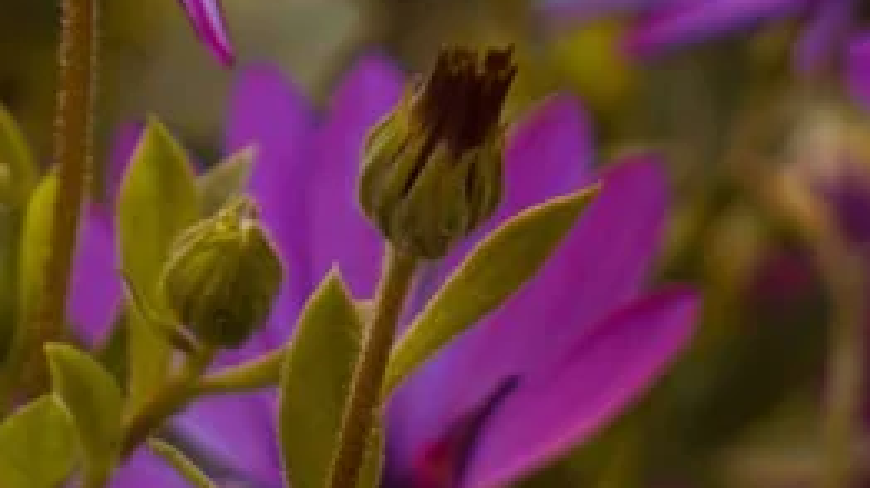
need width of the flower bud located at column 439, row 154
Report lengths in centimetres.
My estimate is 1 centimeter.
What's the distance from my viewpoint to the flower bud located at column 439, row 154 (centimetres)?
About 31 centimeters from the camera.
